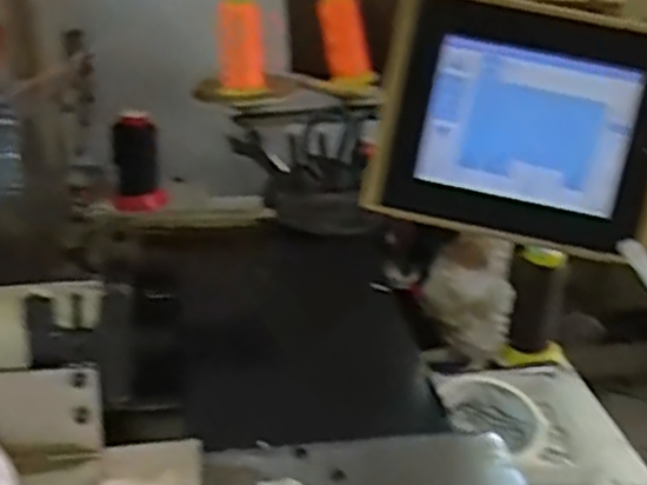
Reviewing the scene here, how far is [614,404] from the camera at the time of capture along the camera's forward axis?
187.9 centimetres

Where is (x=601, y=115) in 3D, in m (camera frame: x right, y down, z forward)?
(0.163, -0.074, 0.472)

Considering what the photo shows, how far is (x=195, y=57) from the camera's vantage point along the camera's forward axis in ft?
3.968

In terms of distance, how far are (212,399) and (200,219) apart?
5.71 inches

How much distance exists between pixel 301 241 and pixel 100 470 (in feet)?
1.086

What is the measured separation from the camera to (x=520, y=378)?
0.730 meters

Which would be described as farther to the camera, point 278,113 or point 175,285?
point 278,113

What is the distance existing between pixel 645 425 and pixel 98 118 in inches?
53.74

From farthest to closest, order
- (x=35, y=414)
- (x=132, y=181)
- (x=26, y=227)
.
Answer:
(x=132, y=181) > (x=26, y=227) > (x=35, y=414)

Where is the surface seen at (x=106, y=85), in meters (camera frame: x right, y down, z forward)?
(-0.302, -0.219, 1.144)

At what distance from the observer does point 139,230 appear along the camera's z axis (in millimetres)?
623

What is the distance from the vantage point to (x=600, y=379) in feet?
6.318

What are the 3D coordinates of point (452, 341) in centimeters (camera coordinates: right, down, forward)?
(12.5, 9.6, 78.7)

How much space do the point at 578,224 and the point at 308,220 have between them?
0.416 metres

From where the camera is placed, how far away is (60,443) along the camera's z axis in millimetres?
473

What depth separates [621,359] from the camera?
6.167 ft

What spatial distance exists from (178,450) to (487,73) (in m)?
0.294

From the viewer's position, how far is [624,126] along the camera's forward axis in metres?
0.469

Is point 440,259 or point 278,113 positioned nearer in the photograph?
point 440,259

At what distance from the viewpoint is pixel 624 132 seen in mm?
468

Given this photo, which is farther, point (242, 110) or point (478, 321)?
point (242, 110)

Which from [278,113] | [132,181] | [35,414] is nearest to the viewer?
[35,414]

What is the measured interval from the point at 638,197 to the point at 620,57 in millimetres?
83
